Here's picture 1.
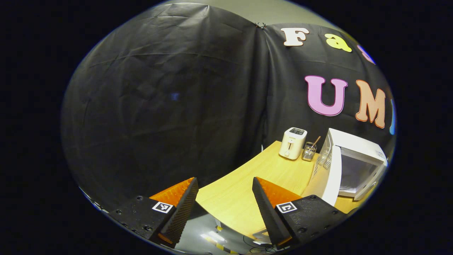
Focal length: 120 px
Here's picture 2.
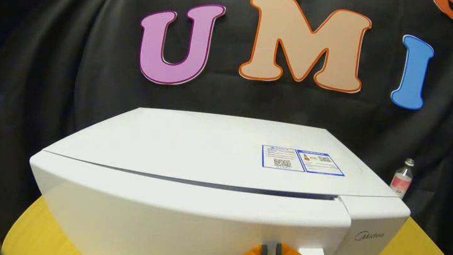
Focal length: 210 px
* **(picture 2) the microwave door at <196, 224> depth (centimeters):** 11.9
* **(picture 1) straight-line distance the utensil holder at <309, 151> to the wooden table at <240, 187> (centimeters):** 46.4
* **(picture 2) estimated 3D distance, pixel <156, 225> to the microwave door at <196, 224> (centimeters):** 3.3
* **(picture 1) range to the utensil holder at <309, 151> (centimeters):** 51.9
